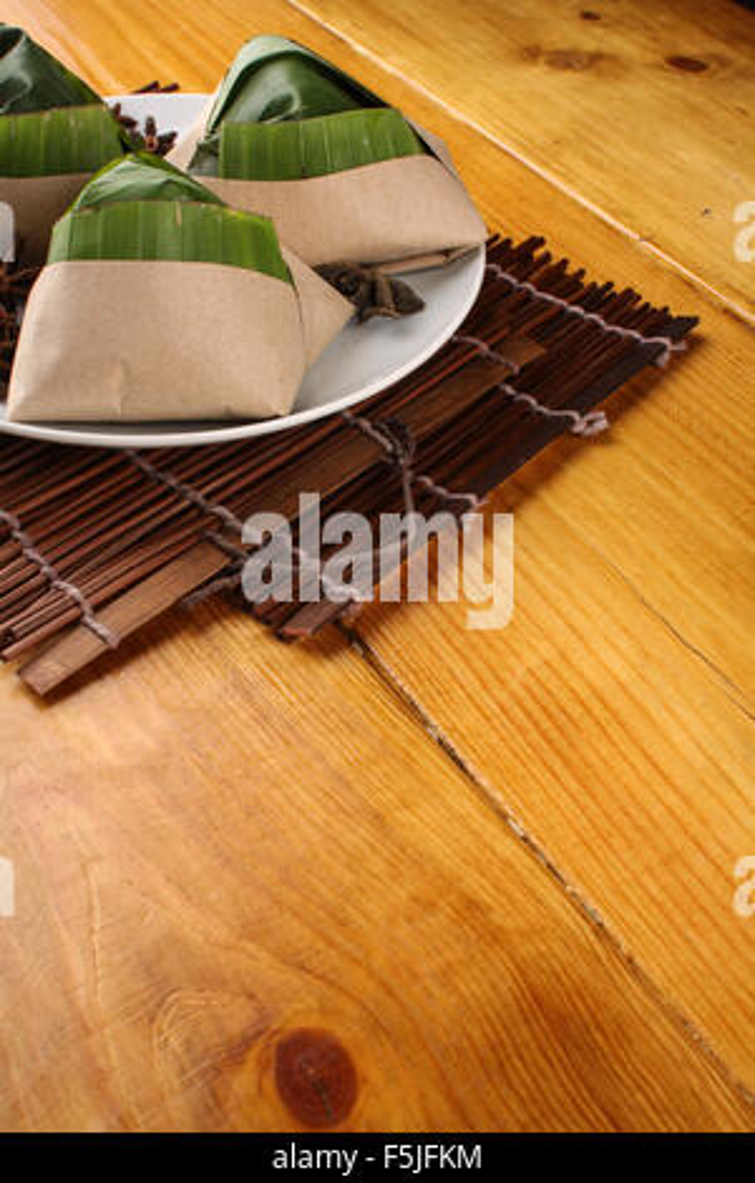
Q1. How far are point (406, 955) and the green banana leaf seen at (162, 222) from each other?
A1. 9.6 inches

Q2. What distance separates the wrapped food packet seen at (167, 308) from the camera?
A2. 21.4 inches

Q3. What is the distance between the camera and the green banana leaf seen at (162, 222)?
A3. 21.8 inches

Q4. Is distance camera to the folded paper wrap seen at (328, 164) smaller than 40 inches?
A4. yep

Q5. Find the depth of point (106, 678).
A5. 20.6 inches

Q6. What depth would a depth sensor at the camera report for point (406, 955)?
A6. 18.3 inches

